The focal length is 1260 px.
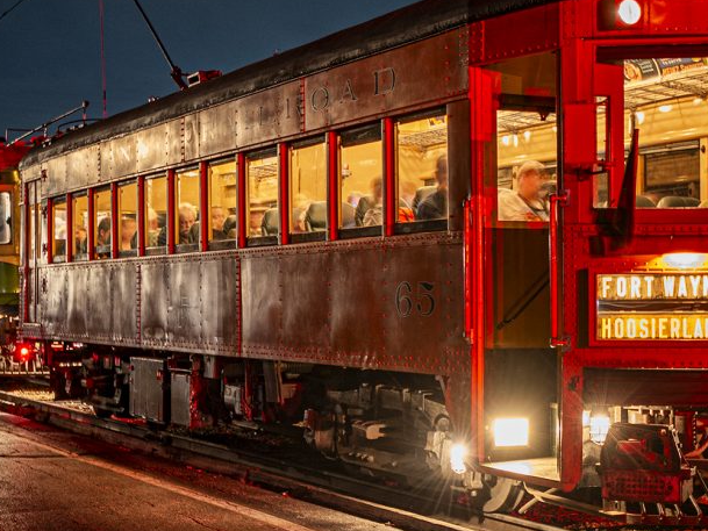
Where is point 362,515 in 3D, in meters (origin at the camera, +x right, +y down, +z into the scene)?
(0.06, 1.78, 9.07)

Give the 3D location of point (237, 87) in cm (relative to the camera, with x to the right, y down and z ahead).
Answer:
(-103, -158, 1114)

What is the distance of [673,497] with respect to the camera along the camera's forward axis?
686 centimetres

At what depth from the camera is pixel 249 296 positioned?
432 inches

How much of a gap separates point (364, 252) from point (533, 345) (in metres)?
1.73

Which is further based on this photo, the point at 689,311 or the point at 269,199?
the point at 269,199

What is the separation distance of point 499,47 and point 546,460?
8.45 feet

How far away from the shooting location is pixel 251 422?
11.7 metres

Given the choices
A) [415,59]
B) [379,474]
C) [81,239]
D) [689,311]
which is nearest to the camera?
[689,311]

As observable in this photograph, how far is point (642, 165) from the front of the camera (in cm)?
815

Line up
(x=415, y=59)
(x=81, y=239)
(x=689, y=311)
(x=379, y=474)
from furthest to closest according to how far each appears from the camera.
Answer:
(x=81, y=239) > (x=379, y=474) > (x=415, y=59) > (x=689, y=311)

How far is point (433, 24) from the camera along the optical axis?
27.5 ft

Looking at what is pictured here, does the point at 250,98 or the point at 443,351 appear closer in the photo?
the point at 443,351

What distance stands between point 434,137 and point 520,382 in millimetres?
1763

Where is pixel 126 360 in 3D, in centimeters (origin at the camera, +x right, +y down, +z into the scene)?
(-263, 110, 1457)

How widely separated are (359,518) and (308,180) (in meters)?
2.71

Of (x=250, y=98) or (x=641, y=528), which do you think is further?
(x=250, y=98)

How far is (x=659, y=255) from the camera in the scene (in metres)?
7.08

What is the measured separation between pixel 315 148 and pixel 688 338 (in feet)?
12.6

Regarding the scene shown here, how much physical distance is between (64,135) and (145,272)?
3.66 meters

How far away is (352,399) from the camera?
9.81 meters

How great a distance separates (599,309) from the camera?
7241mm

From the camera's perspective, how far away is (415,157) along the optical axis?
8697 mm
